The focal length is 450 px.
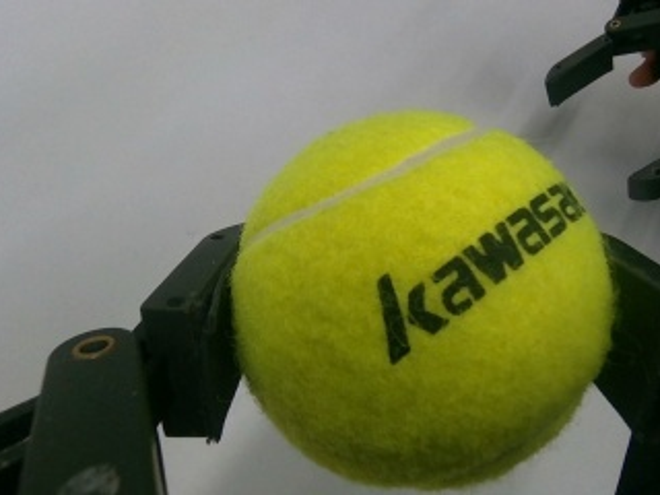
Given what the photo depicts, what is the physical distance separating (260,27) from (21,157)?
0.489 feet

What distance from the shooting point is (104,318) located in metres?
0.197

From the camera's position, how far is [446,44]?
1.009 feet

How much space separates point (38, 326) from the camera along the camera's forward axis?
7.53 inches

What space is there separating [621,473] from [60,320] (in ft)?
0.911

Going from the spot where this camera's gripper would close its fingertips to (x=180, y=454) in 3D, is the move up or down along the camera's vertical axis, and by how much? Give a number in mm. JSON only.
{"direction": "down", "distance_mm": 82}

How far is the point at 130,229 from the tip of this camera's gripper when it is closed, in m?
0.151

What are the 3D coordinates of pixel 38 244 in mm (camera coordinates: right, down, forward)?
(-127, -1, 203)

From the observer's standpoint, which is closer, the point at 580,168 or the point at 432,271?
the point at 432,271

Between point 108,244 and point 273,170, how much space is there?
8.7 centimetres

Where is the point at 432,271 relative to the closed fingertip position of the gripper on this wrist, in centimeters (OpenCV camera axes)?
(-0.6, 0.1, -6.2)

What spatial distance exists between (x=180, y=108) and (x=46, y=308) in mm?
118

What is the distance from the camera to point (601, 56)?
242 millimetres

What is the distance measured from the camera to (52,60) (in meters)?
0.237

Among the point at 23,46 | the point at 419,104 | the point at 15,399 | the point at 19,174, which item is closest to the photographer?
the point at 15,399

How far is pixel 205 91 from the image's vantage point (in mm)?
250

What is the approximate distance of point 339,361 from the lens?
51 mm

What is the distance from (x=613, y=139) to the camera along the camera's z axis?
1.021 feet

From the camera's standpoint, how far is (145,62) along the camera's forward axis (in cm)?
24.8

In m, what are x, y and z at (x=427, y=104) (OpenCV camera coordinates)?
(0.063, -0.092, 0.285)

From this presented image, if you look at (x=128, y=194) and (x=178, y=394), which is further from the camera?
(x=128, y=194)

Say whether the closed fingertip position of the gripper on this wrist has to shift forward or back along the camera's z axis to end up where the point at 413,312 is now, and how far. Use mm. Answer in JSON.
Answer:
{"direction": "back", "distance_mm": 62}

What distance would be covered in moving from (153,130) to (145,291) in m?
0.085

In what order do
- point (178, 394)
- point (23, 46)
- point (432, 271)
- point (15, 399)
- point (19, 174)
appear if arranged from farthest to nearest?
point (23, 46)
point (19, 174)
point (15, 399)
point (178, 394)
point (432, 271)

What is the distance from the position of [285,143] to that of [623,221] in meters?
0.227

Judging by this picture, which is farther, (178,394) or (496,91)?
(496,91)

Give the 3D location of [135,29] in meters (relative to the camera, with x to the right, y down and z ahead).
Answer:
(-0.108, -0.121, 0.255)
